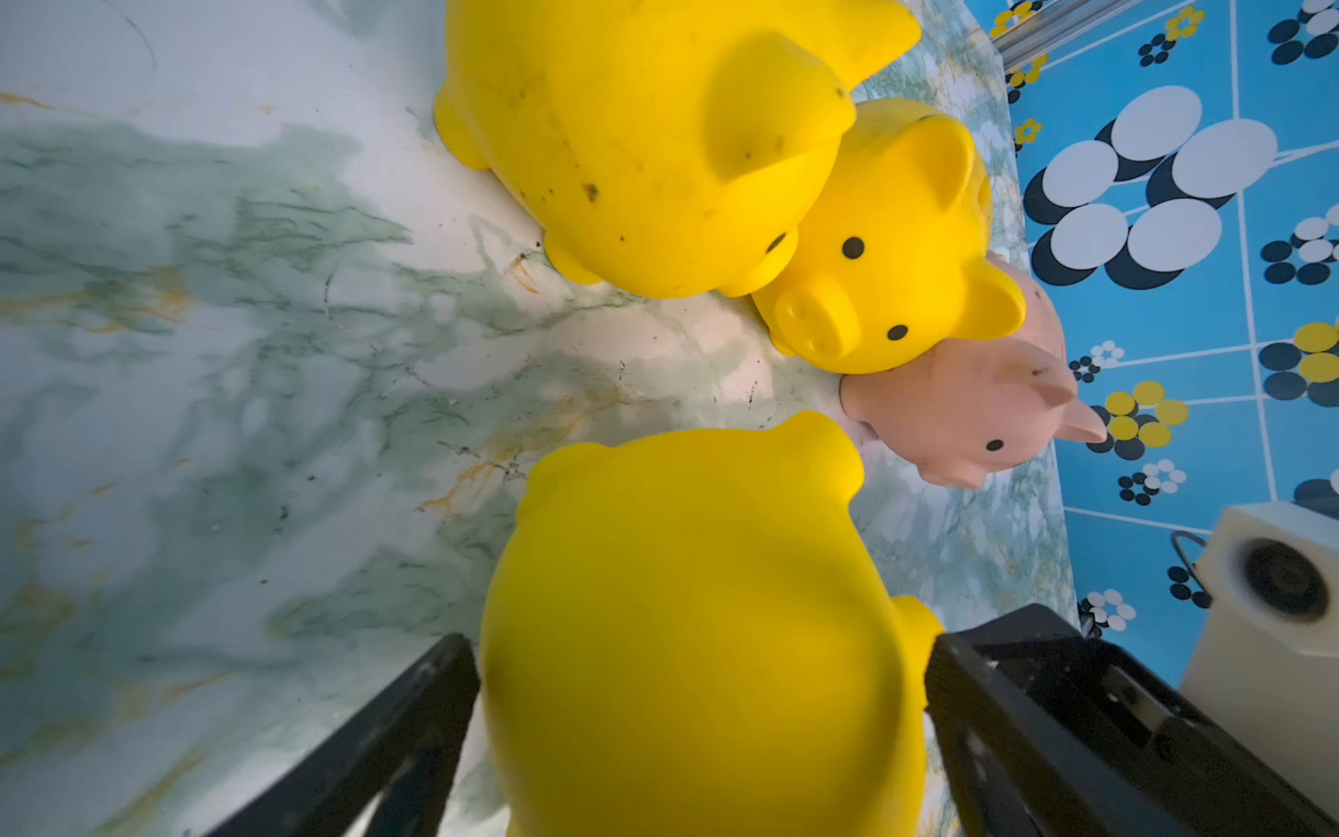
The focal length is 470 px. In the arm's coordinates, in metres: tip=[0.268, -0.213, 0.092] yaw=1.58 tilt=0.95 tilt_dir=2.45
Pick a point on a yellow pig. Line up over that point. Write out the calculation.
Yellow pig: pixel (657, 120)
Going straight down, the gripper lands at: (691, 659)
Offset right in the image ≈ -0.014 m
Offset up in the image ≈ 0.107 m
Image right, in the arm's axes = (cos(yaw), sin(yaw)) = (cos(1.58), sin(1.58)) = (-0.009, 1.000)
Image up, in the arm's axes = (-sin(yaw), cos(yaw)) = (-1.000, -0.009)
Move = offset right · image right + offset up · image up = -0.014 · (-0.009, 1.000) + 0.107 · (-1.000, -0.009) = (-0.107, -0.015) m
Target = tip + move = (0.268, -0.213) + (-0.107, -0.015) = (0.161, -0.228) m
Distance to move = √((-0.107)² + (-0.015)²) = 0.108 m
Lined up already (within 0.02 m)? 0.108 ≥ 0.02, so no
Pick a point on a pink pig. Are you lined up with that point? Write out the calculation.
Pink pig: pixel (969, 408)
Going straight down, the gripper lands at: (691, 659)
Offset right in the image ≈ 0.178 m
Offset up in the image ≈ 0.069 m
Image right, in the arm's axes = (cos(yaw), sin(yaw)) = (cos(1.58), sin(1.58)) = (-0.009, 1.000)
Image up, in the arm's axes = (-sin(yaw), cos(yaw)) = (-1.000, -0.009)
Move = offset right · image right + offset up · image up = 0.178 · (-0.009, 1.000) + 0.069 · (-1.000, -0.009) = (-0.071, 0.177) m
Target = tip + move = (0.268, -0.213) + (-0.071, 0.177) = (0.197, -0.036) m
Distance to move = √((-0.071)² + 0.177²) = 0.191 m
Lined up (within 0.02 m)? 0.191 ≥ 0.02, so no
